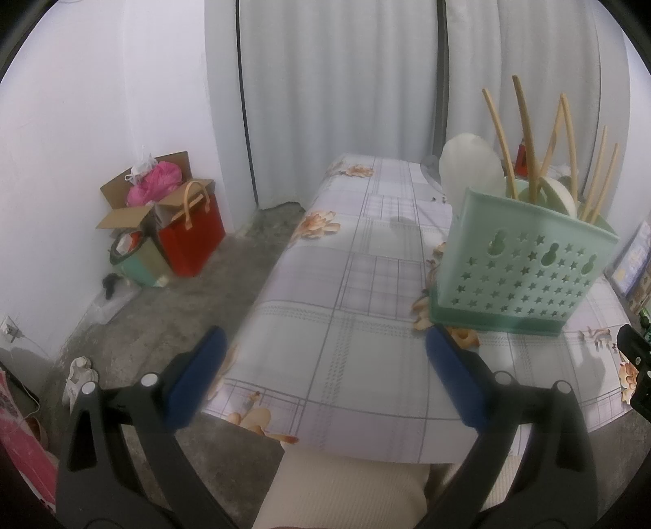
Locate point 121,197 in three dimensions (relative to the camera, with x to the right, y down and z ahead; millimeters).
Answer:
(-1057, -321, 930)

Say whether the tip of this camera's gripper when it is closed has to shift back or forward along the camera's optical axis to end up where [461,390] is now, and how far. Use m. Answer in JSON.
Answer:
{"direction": "back", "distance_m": 0.060}

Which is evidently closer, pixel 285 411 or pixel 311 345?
pixel 285 411

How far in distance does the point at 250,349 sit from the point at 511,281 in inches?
9.92

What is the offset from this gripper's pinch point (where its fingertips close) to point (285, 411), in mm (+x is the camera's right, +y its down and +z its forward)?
(-33, 85, 38)

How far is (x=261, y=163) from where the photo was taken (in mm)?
1319

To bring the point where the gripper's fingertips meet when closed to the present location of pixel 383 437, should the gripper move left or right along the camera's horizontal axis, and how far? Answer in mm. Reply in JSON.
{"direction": "right", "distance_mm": 42}

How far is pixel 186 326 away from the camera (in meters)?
0.80

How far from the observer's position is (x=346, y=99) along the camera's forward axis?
3.373 feet

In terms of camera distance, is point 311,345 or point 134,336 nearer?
point 311,345

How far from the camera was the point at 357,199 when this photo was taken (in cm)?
45.6

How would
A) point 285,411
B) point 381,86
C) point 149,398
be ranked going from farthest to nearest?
point 381,86 > point 285,411 > point 149,398

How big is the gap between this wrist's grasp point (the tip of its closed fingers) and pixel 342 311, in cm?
12.2

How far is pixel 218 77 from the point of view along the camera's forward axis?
800 mm

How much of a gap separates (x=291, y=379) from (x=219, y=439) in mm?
565

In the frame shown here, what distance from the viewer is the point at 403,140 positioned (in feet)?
3.59

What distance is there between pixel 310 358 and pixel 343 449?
8.7cm

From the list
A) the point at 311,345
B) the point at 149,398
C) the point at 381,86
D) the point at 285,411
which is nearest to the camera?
the point at 149,398

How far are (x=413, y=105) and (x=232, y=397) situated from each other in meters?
1.27

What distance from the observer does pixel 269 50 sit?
0.89 m

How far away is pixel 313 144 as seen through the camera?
1.20m

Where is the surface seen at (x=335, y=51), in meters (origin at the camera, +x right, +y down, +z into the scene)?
(0.039, -0.981, 0.877)

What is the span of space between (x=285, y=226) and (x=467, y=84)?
1.16 m

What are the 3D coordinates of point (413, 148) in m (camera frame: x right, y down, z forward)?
(0.430, -0.551, 1.106)

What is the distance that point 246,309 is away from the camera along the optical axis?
2.912 feet

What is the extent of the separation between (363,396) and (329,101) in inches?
48.90

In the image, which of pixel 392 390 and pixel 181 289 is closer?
pixel 392 390
